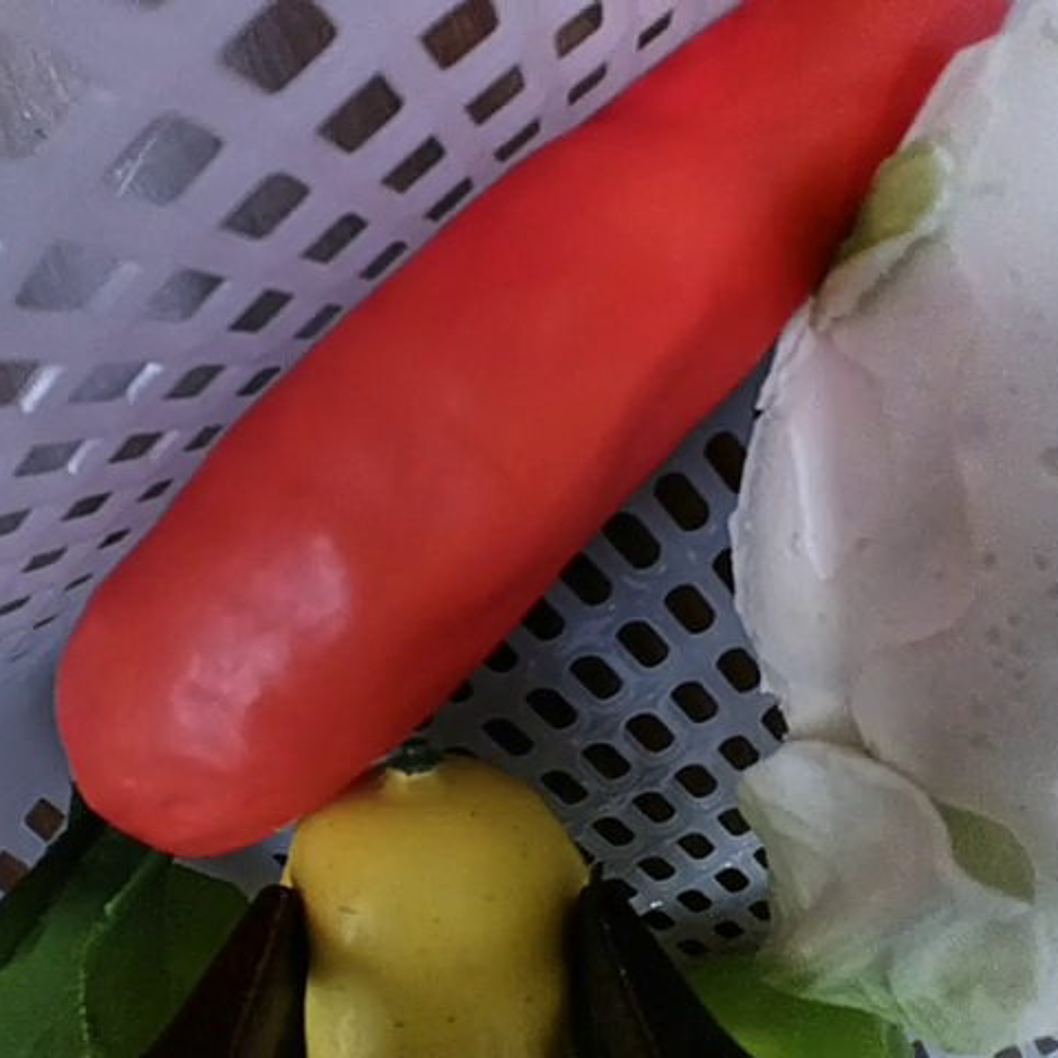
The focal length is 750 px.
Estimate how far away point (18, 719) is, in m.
0.122
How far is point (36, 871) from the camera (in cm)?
9.6
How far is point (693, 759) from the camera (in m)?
0.124
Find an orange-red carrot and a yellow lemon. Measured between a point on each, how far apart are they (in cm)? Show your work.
Orange-red carrot: pixel (463, 400), depth: about 6.9 cm
Yellow lemon: pixel (426, 929), depth: about 7.5 cm
Gap in the image plane: about 5.7 cm
Depth gap = 7.5 - 6.9 = 0.6 cm
Straight-line distance = sqrt(gap in the image plane^2 + depth gap^2) = sqrt(5.7^2 + 0.6^2) = 5.7 cm
